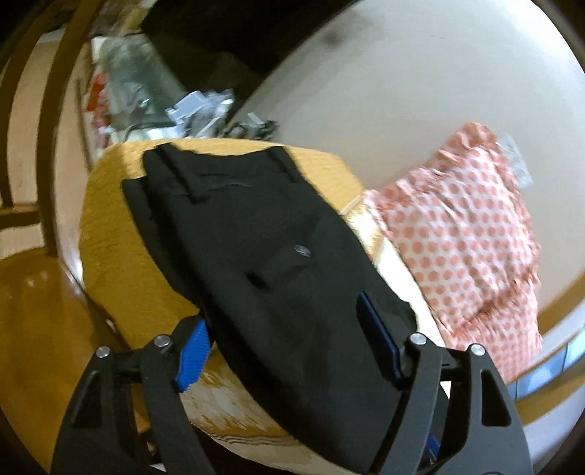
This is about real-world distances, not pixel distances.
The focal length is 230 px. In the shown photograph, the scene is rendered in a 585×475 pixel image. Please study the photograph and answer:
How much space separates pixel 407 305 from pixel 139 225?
35.8cm

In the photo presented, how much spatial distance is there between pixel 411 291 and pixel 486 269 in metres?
0.264

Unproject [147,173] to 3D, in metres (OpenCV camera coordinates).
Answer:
(-0.094, -0.042, 0.120)

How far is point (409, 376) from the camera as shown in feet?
0.190

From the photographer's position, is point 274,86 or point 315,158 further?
point 274,86

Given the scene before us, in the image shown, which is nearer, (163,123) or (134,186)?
(134,186)

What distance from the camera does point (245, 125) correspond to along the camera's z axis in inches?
25.39

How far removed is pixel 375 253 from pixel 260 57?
59.6 centimetres

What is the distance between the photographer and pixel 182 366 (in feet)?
0.201

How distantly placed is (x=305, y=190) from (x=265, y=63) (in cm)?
50.1

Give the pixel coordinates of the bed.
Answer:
(120, 234)

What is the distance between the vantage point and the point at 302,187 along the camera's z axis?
24.6cm

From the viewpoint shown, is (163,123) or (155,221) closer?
(155,221)

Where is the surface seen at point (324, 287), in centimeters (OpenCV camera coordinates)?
(2.5, 3.8, 17.7)

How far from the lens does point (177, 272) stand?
0.361ft

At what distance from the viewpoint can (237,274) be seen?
0.122 m

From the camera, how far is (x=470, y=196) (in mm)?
443

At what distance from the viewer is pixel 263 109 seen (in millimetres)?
723
